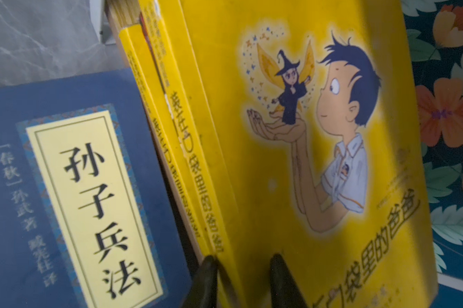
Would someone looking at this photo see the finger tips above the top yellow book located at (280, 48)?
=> No.
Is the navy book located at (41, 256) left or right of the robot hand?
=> Left.
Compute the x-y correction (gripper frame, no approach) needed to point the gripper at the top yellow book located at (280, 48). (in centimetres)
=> Right: 1.8 cm, then up: 7.3 cm.
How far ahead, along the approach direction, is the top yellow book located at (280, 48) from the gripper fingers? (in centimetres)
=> 4.2 cm.
